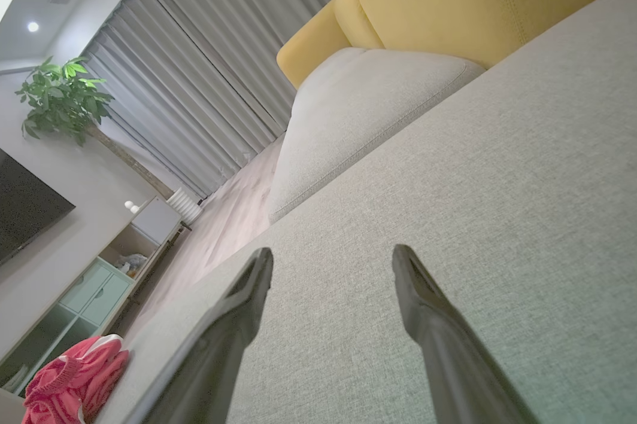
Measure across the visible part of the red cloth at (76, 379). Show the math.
Physical span ≈ 12.5 cm
Opposite edges: (33, 379), (118, 379)
Apparent span = 118 − 33 = 85 px
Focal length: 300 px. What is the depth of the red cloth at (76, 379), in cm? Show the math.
Depth = focal length × physical span ÷ apparent span = 300 × 12.5 ÷ 85 = 44.1 cm
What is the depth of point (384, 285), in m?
0.219
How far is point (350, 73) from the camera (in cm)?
109.9
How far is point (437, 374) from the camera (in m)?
0.068
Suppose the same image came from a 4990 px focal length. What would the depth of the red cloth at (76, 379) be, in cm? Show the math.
Depth = focal length × physical span ÷ apparent span = 4990 × 12.5 ÷ 85 = 733.8 cm
